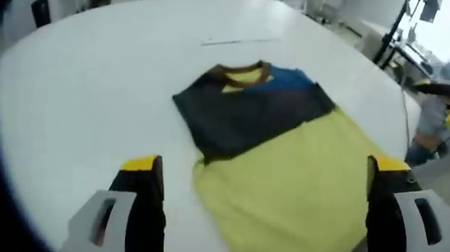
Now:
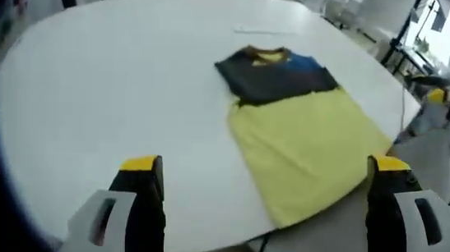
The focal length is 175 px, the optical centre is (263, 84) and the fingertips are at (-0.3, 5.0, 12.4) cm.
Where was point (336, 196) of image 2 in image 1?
out of view
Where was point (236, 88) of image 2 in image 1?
[200, 135]
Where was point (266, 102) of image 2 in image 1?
[242, 150]
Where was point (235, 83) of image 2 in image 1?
[199, 127]
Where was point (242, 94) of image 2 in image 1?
[208, 145]
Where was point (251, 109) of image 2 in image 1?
[221, 165]
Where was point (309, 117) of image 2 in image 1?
[299, 159]
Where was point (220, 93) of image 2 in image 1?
[181, 142]
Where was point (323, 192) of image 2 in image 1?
out of view
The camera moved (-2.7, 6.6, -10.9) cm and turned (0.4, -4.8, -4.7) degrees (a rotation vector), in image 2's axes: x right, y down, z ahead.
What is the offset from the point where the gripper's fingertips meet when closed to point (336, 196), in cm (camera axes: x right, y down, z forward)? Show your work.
Match in image 1: out of view, so can't triangulate
Depth ~ 23.9 cm
Right of the camera ~ 12.8 cm
Down from the camera ~ 19.7 cm
From the fingertips = (right, down, depth) - fingertips = (12.8, 19.7, 23.9) - (-0.3, 5.0, 12.4) = (13.1, 14.7, 11.5) cm
Would closing now pinch that exact spot? no
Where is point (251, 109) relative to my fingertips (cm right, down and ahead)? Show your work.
Match in image 1: (221, 165)
Lens distortion: too large to triangulate
Depth ~ 34.4 cm
Right of the camera ~ -2.5 cm
Down from the camera ~ 5.0 cm
From the fingertips = (right, down, depth) - fingertips = (-2.5, 5.0, 34.4) - (-0.3, 5.0, 12.4) = (-2.2, 0.0, 22.0) cm
Would closing now pinch that exact spot? no
